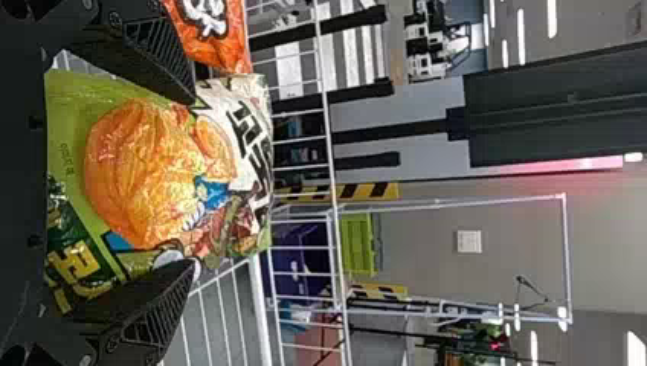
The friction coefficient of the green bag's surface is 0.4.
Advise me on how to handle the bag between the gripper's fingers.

Grip it gently so the packaging doesn't burst and its contents aren't crushed.

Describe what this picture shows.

A gripper's dark fingers are around a shiny green snack bag by a white wire rack, with another orange bag nearby and an indoor workspace in the background.

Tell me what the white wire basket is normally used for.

It is normally used for holding and carrying or storing items.

how far away is the green snack bag near column 153, row 166 from the point at column 473, row 261
A rough figure will do. Say it as you would aloud.

one hundred ninety-two centimetres

Okay, the point at column 228, row 121 versus the point at column 226, row 55: which one's closer to the camera?

the point at column 228, row 121

Range to the green snack bag near column 153, row 166? A rough figure will do. Say it as you would aloud.

sixteen centimetres

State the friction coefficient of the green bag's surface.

0.4

